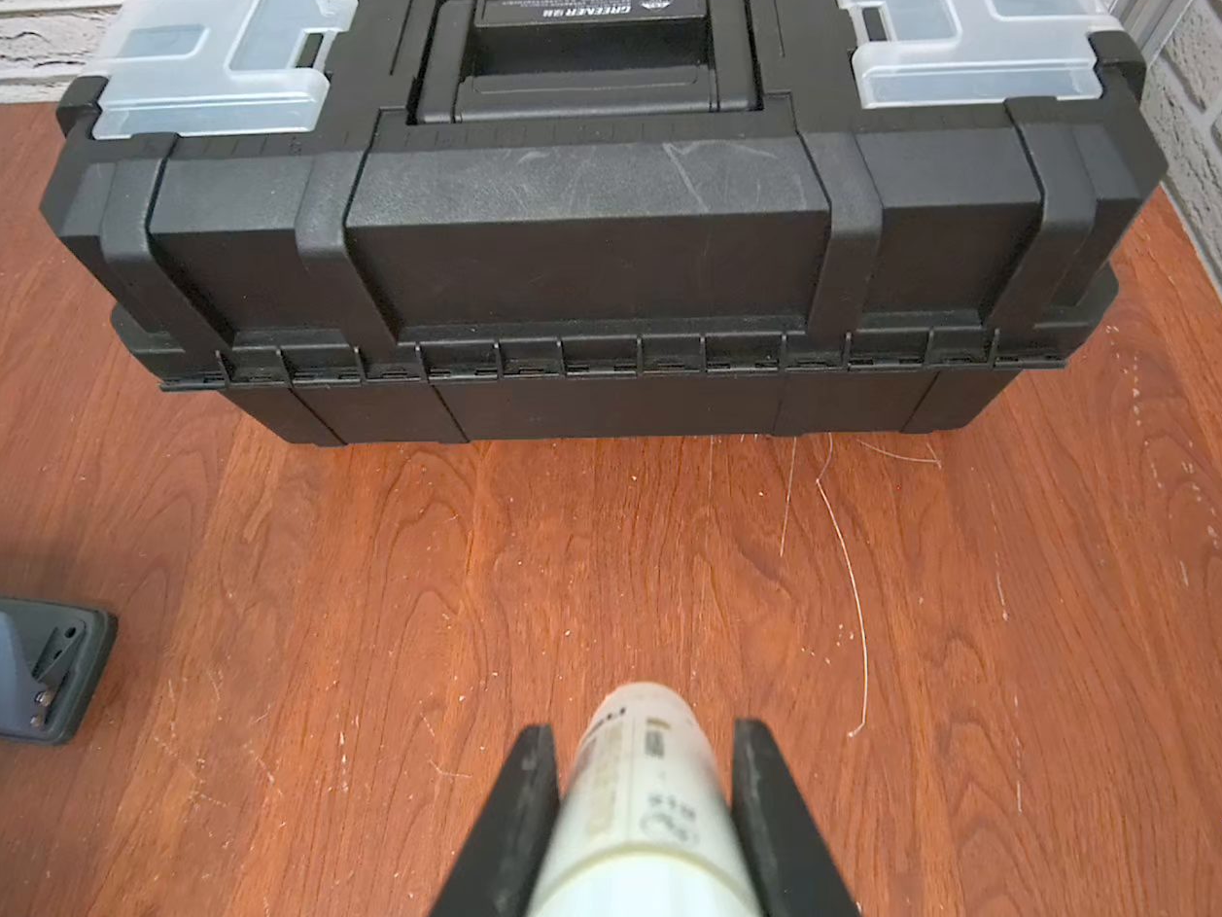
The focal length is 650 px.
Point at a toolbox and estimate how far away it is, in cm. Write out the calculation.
Pixel: (588, 223)
Edges: (44, 197), (1153, 138)
Span in the image = √((1153 - 44)² + (197 - 138)²) = 1111 px
True span ≈ 38.3 cm
Depth = focal length · true span / span in the image = 650 · 38.3 / 1111 = 22.4 cm
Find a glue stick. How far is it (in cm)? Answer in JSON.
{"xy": [648, 819], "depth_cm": 6.4}
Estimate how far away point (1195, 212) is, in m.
0.45
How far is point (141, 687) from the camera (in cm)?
31.4
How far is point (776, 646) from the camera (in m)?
0.31
